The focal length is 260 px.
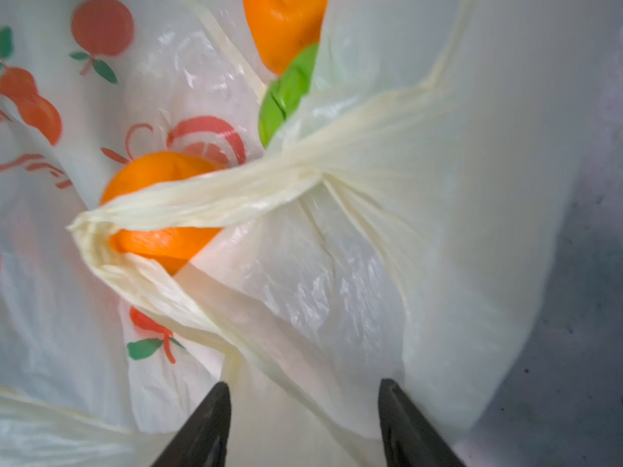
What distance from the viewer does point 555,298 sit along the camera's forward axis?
5.46 inches

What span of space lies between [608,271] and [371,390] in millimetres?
130

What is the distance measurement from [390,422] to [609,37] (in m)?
0.206

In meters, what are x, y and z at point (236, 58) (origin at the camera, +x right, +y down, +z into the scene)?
(-0.048, -0.103, 0.168)

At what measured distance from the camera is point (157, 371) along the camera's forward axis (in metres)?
0.168

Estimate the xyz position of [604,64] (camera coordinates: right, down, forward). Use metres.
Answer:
(0.149, -0.081, 0.144)

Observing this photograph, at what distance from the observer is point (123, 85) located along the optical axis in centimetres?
18.1

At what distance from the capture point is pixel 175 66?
6.90 inches

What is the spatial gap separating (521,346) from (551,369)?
1.7 cm

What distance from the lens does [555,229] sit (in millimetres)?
142

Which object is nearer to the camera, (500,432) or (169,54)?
(500,432)

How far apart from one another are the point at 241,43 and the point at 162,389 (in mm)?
215

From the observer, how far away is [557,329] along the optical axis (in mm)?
138

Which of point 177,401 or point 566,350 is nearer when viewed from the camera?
point 566,350

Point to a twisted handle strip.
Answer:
(204, 198)

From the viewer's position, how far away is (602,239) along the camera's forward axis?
5.38 inches

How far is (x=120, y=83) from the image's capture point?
0.181 metres

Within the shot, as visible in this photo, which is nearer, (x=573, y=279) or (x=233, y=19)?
(x=573, y=279)
